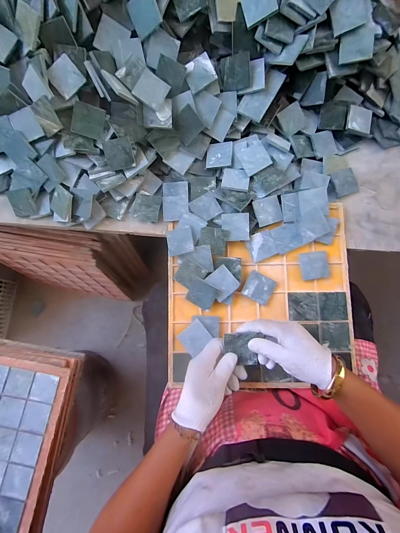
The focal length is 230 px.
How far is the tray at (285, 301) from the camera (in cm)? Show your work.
Opposite edges: (168, 294), (350, 294)
Physical size ≈ 32.7 cm
Size in the image = 350 - 168 = 182 px
Distance = focal length × physical size / size in the image = 230 × 32.7 / 182 = 41.3 cm
